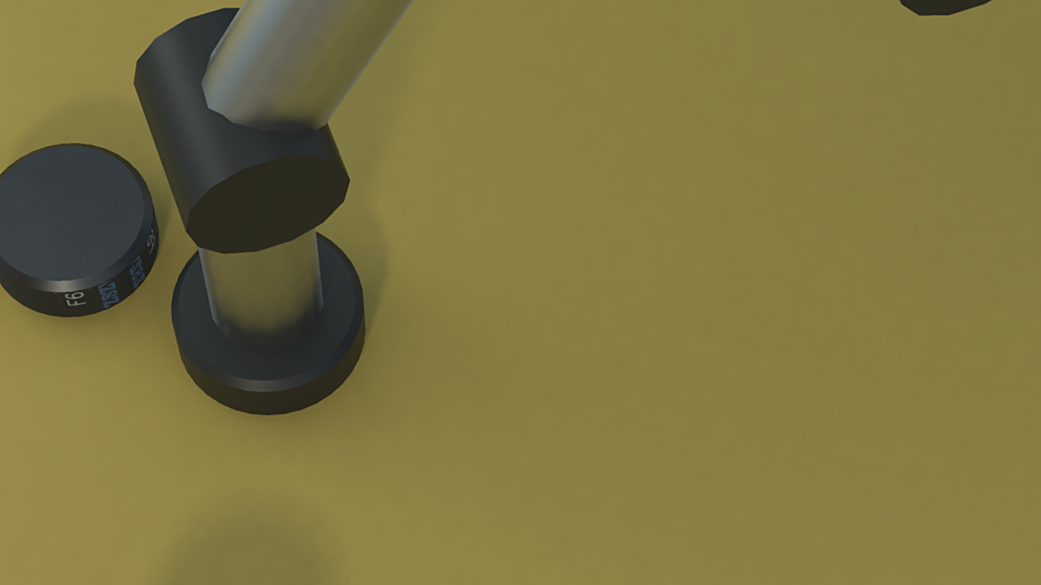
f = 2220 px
which farther point <311, 258> or point <795, 135>	point <795, 135>
the can @ <75, 230> z distance from camera	1092 mm
point <555, 260> / the can @ <75, 230> distance	241 mm
distance camera to point <120, 283>	1095 mm
range to point <578, 211>	1146 mm
spatial distance point <311, 258> to point <120, 283>	127 mm
range to point <45, 256>	1085 mm
